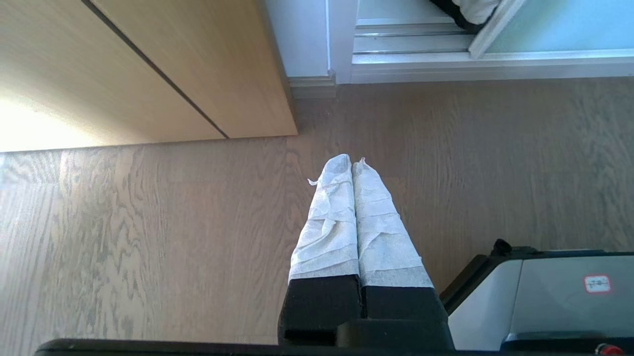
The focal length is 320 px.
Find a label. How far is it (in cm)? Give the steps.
Location: (597, 282)
Endpoints: (584, 284), (609, 284)
Span in pixels = 609 − 584 = 25 px
Actual span ≈ 3.3 cm
Depth = focal length × actual span ÷ span in pixels = 320 × 3.3 ÷ 25 = 42.2 cm
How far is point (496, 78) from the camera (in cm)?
76.9
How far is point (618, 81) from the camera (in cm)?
76.3
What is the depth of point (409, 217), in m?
0.725
